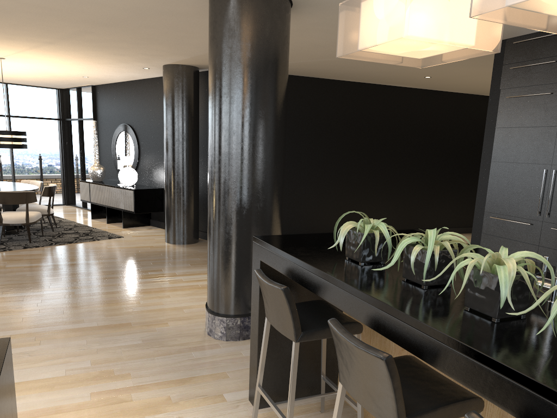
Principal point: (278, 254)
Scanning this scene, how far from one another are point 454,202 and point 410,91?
7.99 feet

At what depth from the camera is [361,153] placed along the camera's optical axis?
8561 mm

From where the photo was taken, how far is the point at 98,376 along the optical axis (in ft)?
10.9

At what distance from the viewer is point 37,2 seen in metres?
4.18

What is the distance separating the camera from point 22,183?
29.0 ft

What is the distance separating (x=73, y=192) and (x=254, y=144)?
30.6ft

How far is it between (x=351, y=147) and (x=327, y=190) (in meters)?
0.87

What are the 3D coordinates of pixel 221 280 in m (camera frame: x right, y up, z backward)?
(-0.46, -0.20, -3.90)

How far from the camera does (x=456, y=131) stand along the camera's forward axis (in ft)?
30.5

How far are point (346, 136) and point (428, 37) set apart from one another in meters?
6.48

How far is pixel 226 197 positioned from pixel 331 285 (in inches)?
76.0

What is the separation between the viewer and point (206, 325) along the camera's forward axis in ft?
13.5

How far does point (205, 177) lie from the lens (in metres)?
8.01

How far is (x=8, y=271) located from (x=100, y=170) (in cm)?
445

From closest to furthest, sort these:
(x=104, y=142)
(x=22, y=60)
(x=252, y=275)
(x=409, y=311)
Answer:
(x=409, y=311) < (x=252, y=275) < (x=22, y=60) < (x=104, y=142)

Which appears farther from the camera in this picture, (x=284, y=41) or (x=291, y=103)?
(x=291, y=103)

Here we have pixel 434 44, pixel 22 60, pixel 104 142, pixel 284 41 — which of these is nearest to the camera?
pixel 434 44

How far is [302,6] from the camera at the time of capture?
3989 mm

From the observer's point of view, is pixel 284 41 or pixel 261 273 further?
pixel 284 41

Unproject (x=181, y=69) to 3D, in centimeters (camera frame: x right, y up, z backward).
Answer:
(-144, 277, -716)

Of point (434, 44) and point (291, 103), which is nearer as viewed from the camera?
point (434, 44)

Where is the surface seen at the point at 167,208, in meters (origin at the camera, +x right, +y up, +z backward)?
(-1.77, 0.75, -7.68)

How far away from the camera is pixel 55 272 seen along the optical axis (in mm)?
5823
